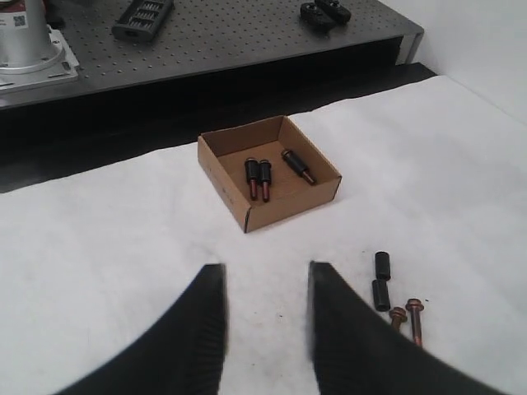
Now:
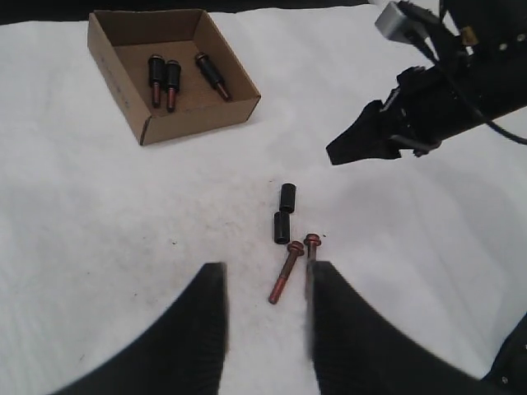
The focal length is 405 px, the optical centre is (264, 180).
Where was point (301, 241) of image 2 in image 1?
[403, 307]
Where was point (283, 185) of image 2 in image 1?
[376, 254]
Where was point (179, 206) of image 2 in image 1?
[282, 283]
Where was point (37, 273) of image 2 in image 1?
hidden
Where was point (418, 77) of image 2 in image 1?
moved
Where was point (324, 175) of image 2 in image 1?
[417, 241]
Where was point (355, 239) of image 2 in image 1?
[461, 302]
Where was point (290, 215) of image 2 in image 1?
[387, 282]
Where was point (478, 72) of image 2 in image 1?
moved
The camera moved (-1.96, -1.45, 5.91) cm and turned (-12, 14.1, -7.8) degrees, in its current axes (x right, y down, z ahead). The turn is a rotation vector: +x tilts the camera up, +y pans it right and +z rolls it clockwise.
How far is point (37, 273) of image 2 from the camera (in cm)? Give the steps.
In image 1: hidden, so can't triangulate
Depth ≈ 34.6 cm
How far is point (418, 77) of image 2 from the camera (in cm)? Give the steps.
In image 1: it moved, so can't triangulate
Depth ≈ 37.2 cm
